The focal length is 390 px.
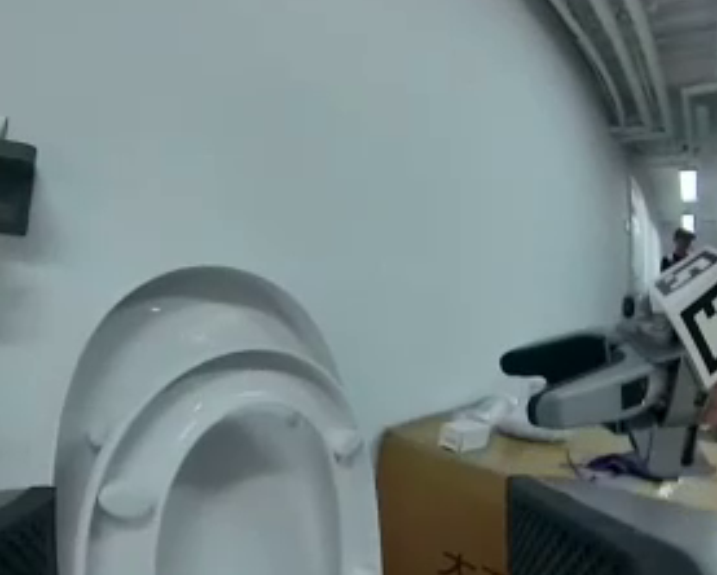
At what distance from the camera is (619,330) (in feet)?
0.984

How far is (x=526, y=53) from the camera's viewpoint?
1.643 metres

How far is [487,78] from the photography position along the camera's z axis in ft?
4.299

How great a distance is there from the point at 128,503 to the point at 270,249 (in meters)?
0.495

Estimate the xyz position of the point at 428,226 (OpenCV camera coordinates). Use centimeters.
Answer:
(18.1, -15.6, 101.3)

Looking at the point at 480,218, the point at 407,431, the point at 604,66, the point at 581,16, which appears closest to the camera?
the point at 407,431

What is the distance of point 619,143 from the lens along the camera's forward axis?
3.401m

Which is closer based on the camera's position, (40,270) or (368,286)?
(40,270)

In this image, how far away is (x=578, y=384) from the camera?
264 millimetres

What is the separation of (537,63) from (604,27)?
2.171ft

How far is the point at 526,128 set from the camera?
61.22 inches

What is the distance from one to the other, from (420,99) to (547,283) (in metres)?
1.059

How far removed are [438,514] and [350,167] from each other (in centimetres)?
75.4

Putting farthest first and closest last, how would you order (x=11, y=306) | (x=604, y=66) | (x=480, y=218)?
(x=604, y=66) → (x=480, y=218) → (x=11, y=306)

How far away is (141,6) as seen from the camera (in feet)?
1.587

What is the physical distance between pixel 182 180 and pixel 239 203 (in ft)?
0.346

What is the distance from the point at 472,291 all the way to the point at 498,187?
40.1 cm

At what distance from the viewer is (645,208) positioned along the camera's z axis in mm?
4324

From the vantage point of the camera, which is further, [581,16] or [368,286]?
[581,16]

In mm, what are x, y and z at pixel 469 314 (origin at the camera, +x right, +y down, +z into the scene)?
(332, 79, 1169)

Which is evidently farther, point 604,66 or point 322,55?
point 604,66

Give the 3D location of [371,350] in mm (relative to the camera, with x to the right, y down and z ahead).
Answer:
(30, 140, 862)

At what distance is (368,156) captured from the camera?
2.791 ft
